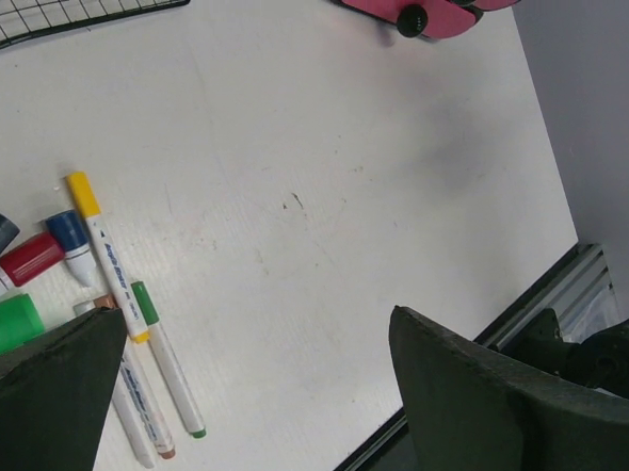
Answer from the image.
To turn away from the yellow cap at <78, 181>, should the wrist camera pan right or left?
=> right
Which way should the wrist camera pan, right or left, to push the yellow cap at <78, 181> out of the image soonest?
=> right
